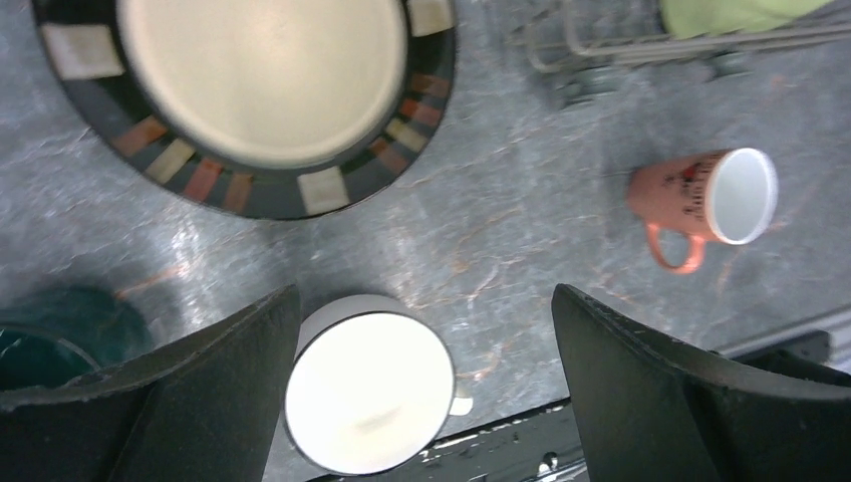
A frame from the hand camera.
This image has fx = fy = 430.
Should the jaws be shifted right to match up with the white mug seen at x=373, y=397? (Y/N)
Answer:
N.
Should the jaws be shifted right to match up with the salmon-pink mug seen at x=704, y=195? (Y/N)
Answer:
Y.
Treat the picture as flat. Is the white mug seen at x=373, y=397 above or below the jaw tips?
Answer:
The white mug seen at x=373, y=397 appears below the jaw tips in the picture.
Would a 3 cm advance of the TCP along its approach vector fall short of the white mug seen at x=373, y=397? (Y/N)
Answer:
N.
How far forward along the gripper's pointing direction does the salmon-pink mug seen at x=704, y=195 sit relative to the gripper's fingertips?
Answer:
13.4 cm or so.
